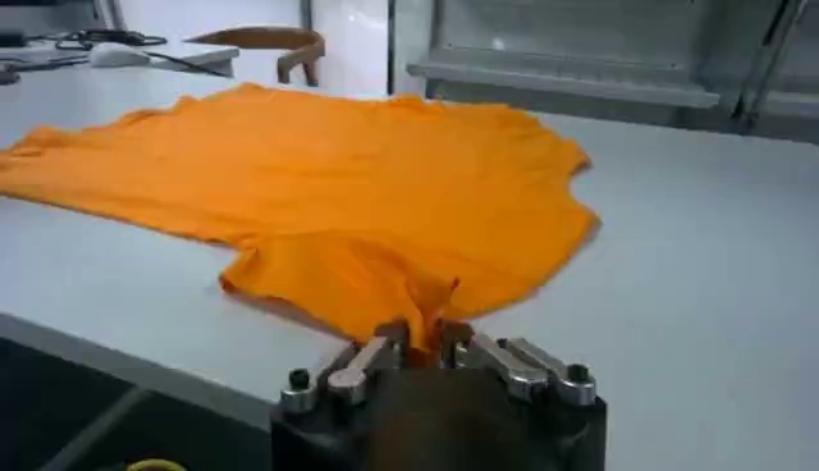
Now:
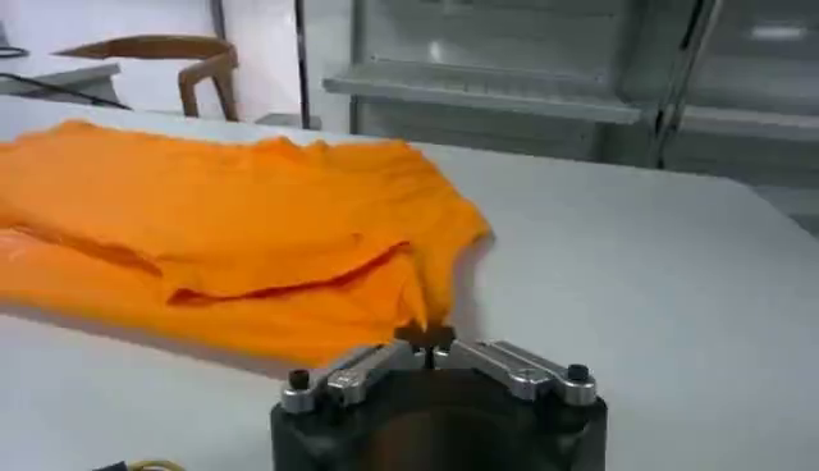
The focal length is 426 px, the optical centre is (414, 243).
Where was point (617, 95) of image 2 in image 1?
[695, 81]
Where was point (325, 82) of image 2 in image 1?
[409, 66]
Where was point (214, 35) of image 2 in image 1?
[302, 28]
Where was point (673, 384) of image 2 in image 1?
[743, 264]
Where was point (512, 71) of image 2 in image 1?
[586, 58]
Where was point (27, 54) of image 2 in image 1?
[166, 41]
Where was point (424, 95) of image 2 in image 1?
[501, 79]
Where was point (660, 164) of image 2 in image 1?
hidden
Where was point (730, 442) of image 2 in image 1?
[787, 295]
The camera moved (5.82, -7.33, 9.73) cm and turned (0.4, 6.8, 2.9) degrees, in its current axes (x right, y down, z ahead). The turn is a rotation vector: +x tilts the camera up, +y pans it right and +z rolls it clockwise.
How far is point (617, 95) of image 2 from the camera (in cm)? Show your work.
In image 1: (695, 81)
Lens distortion: small
Without the rotation = (695, 81) rotated by (-0.4, -6.8, -2.9) degrees = (619, 83)
Disparity in y = 83 − 95 = -12 px
Pixels from centre = 83 − 243 = -160 px
Depth = (focal length × move down − pixels from centre × move ahead) ÷ disparity = (426 × (-7.33) − (-160) × 9.73) ÷ (-12) = (-3122.58 − (-1556.8)) ÷ (-12) = -1565.78 ÷ (-12) = 130.5 cm
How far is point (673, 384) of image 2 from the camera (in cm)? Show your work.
In image 1: (743, 264)
Lens distortion: small
Without the rotation = (743, 264) rotated by (-0.4, -6.8, -2.9) degrees = (669, 251)
Disparity in y = 251 − 384 = -133 px
Pixels from centre = 251 − 243 = 8 px
Depth = (focal length × move down − pixels from centre × move ahead) ÷ disparity = (426 × (-7.33) − 8 × 9.73) ÷ (-133) = (-3122.58 − 77.84) ÷ (-133) = -3200.42 ÷ (-133) = 24.1 cm
